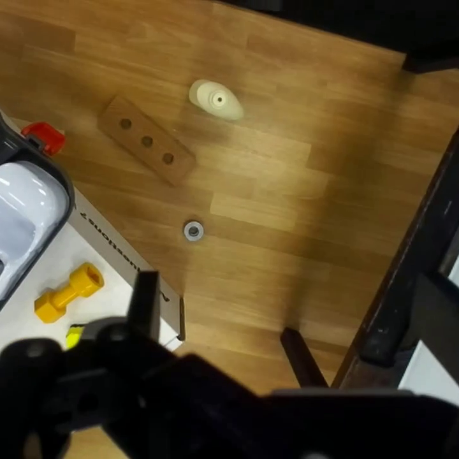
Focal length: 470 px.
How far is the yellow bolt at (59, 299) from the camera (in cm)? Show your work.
Physical size ≈ 7.1 cm
Edges: (38, 316), (98, 271)
Size in the image = sqrt((98 - 38)^2 + (316 - 271)^2) = 75 px
Depth = focal length * physical size / size in the image = 470 * 7.1 / 75 = 44.5 cm
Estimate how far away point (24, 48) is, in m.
0.515
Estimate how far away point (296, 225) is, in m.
0.573
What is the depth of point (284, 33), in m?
0.514
